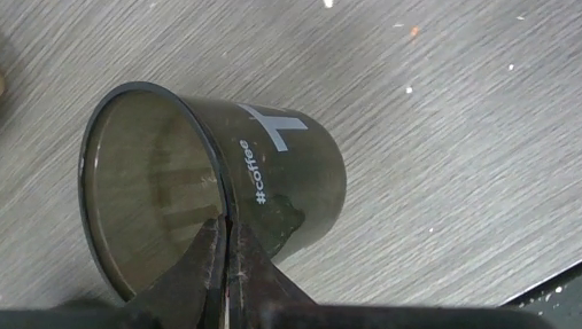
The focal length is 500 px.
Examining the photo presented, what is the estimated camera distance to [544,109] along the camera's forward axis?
26.4 cm

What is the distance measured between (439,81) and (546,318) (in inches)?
5.66

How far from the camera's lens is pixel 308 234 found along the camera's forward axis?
0.197 m

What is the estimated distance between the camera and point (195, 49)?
27.3 cm

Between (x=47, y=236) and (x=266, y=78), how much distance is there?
0.579 ft

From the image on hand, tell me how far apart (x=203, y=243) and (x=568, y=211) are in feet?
0.731

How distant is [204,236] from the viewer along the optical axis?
0.129 meters

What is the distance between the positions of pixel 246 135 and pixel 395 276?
162mm

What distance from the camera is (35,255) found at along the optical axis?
31.0 cm

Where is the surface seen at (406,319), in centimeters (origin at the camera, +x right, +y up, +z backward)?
(0.8, -1.1, -3.5)

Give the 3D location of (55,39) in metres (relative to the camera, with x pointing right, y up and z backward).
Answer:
(-0.139, 0.074, -0.279)

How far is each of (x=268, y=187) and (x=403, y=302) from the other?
16.4cm

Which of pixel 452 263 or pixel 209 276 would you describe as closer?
pixel 209 276

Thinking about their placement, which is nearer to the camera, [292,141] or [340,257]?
[292,141]

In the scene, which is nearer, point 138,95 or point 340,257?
point 138,95

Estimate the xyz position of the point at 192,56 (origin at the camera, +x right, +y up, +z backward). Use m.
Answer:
(-0.056, 0.060, -0.274)

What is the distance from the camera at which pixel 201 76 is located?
0.276 m

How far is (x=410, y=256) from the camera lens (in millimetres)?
286

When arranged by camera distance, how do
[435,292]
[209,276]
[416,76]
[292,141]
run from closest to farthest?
[209,276] → [292,141] → [416,76] → [435,292]

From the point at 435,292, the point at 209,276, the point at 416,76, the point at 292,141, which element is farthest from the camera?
the point at 435,292

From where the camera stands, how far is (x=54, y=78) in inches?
11.19

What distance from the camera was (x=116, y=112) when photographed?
0.168m

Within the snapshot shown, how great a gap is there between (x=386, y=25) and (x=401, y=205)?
9.6 centimetres
